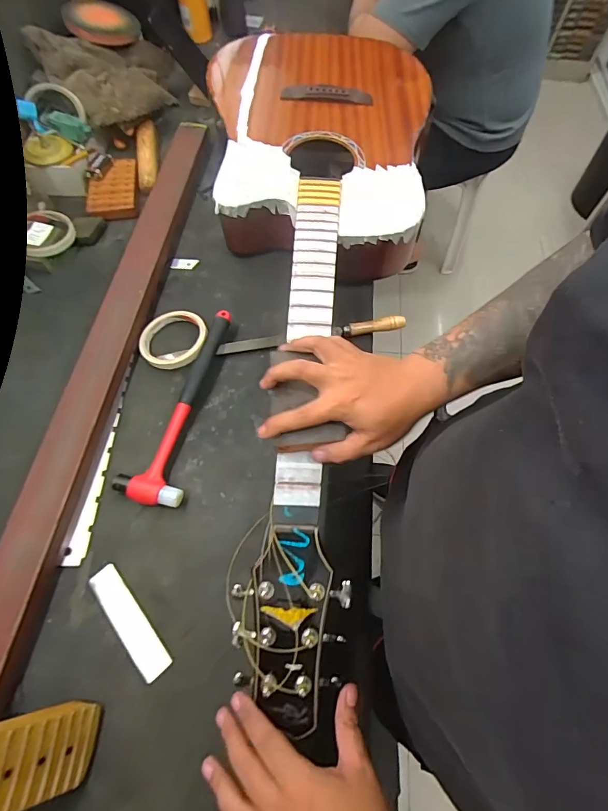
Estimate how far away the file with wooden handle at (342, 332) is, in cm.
58.3
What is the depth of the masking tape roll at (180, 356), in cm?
56.8
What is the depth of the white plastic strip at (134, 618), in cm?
42.4
